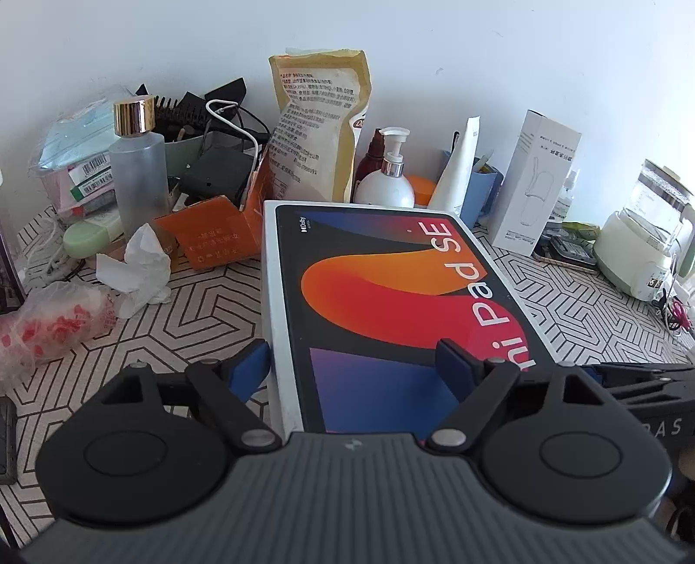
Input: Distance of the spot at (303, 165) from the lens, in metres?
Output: Around 0.305 metres
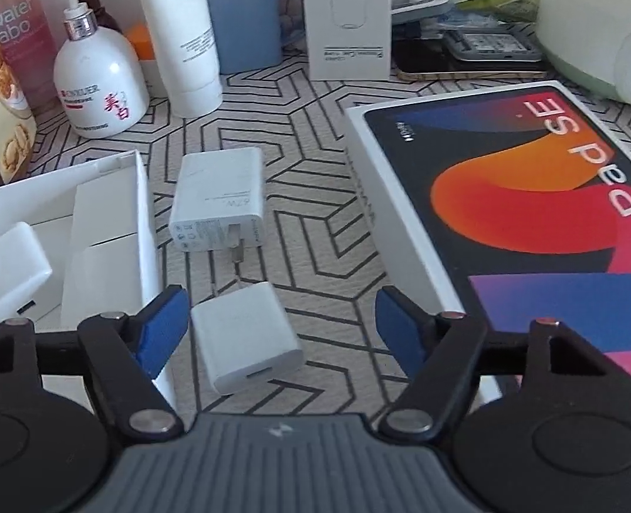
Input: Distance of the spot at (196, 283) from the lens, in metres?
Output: Around 0.240 metres
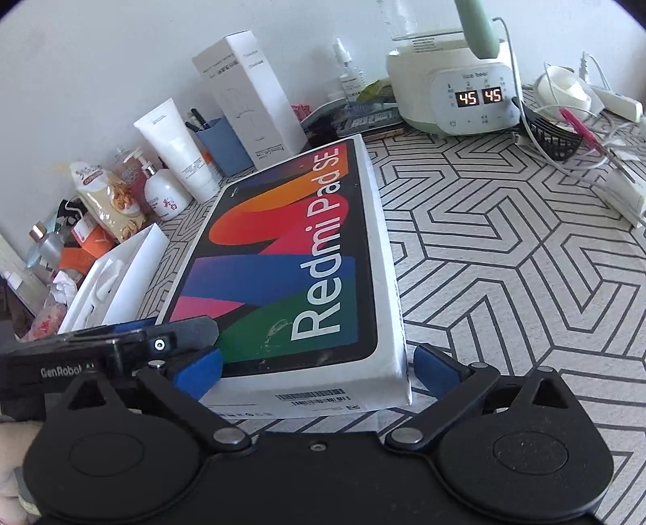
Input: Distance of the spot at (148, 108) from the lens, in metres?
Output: Around 0.460 metres
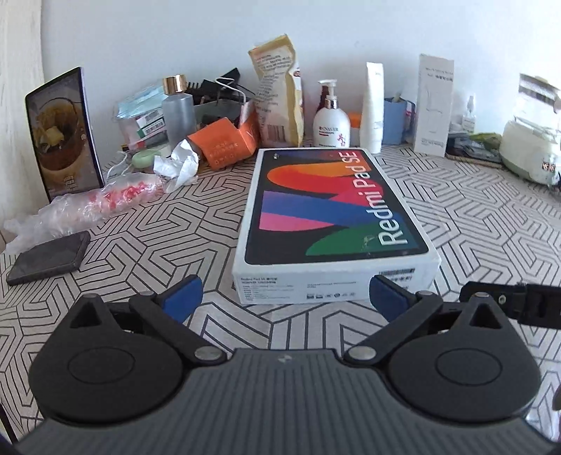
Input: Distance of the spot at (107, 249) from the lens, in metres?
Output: Around 0.291 metres
